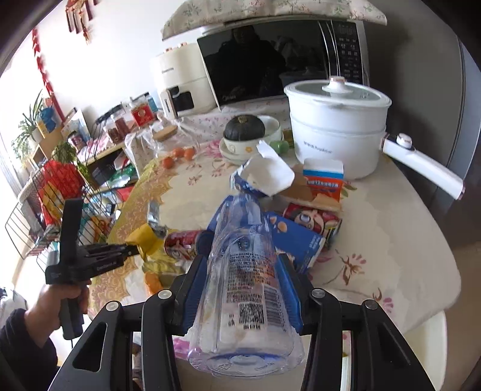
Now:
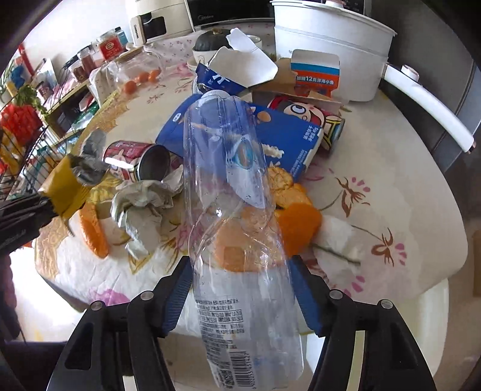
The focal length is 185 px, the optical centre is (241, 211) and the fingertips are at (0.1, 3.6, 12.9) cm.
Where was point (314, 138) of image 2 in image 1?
[316, 247]
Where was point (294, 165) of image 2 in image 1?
[301, 268]
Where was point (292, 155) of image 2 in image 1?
[300, 260]
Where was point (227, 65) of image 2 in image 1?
[257, 173]
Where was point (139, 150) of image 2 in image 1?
[191, 238]
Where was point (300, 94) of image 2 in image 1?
[309, 197]
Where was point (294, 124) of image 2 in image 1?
[302, 233]
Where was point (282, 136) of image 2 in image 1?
[294, 244]
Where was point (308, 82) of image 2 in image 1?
[317, 185]
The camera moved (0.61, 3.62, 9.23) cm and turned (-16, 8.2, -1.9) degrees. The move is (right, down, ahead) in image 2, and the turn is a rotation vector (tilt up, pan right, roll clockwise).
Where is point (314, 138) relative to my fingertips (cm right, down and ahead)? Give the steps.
In image 1: (316, 247)
Lens distortion: too large to triangulate
Depth by eye ~ 15.0 cm
Right of the camera ~ 6.6 cm
Down from the camera ~ -6.6 cm
From the fingertips = (right, down, depth) - fingertips = (6.6, -6.6, 15.0) - (0.1, 3.6, 12.9) = (6.5, -10.2, 2.1) cm
If I closed now, would that point be between the fingertips? no
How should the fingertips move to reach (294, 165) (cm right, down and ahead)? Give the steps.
In image 1: (301, 268)
Lens distortion: too large to triangulate
Depth by eye ~ 15.1 cm
Right of the camera ~ 4.5 cm
Down from the camera ~ -3.9 cm
From the fingertips = (right, down, depth) - fingertips = (4.5, -3.9, 15.1) - (0.1, 3.6, 12.9) = (4.4, -7.5, 2.2) cm
If I closed now, would that point be between the fingertips? no
